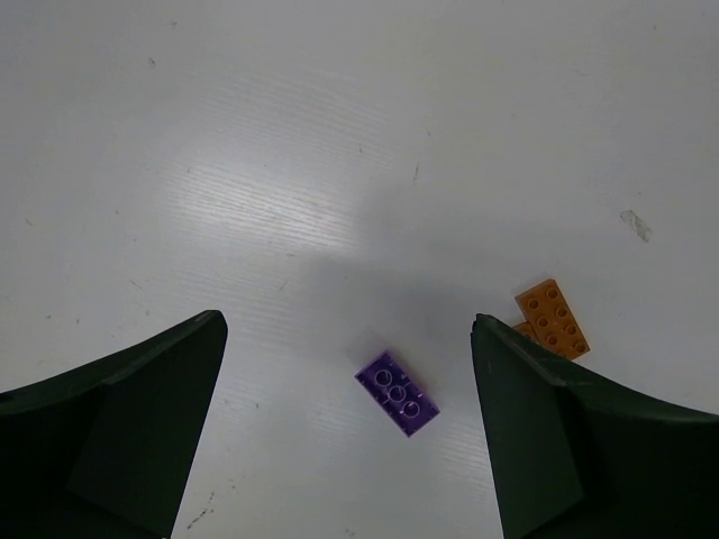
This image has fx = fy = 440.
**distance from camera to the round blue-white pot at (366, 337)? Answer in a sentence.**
I'd need a view that shows the round blue-white pot, and this one doesn't.

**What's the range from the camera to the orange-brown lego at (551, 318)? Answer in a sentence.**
Seen from the camera, the orange-brown lego at (551, 318) lies at a depth of 33 cm.

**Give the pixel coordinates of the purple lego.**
(396, 393)

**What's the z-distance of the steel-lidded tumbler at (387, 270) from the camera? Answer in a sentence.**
The camera can't see the steel-lidded tumbler from here.

